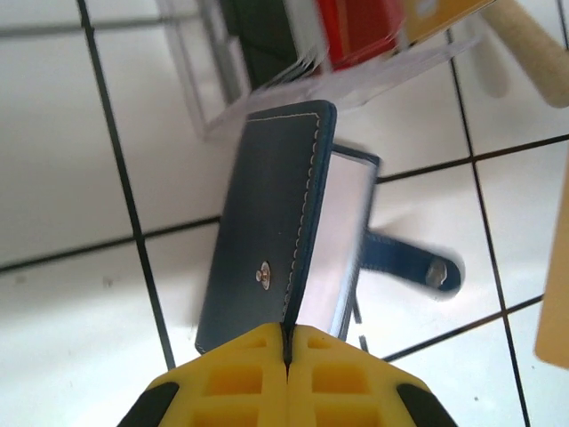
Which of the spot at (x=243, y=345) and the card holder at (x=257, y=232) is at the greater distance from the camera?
the card holder at (x=257, y=232)
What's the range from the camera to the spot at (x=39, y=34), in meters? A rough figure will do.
0.16 meters
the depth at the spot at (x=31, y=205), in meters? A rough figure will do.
0.15 meters
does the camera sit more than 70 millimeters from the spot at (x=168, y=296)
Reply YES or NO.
YES
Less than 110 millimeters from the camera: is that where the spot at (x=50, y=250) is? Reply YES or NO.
NO
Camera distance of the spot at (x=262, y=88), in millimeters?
140 millimeters
